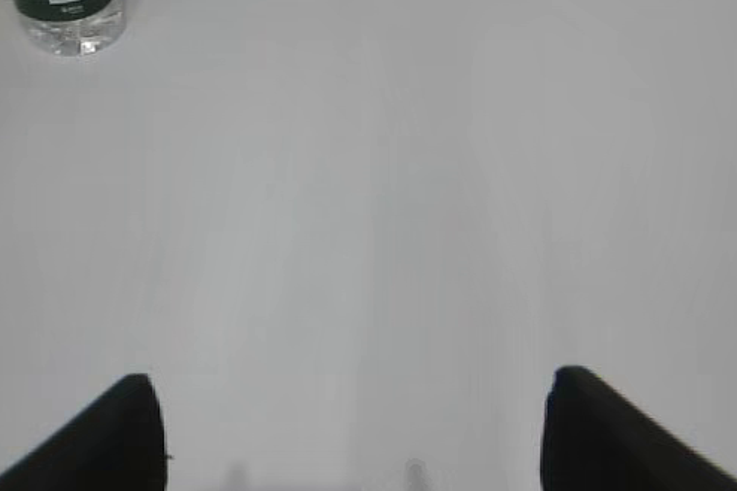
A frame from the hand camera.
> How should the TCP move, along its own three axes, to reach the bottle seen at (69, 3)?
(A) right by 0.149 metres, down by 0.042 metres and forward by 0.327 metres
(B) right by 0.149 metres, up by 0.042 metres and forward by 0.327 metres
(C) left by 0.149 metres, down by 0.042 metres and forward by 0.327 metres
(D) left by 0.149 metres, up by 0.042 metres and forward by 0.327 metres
D
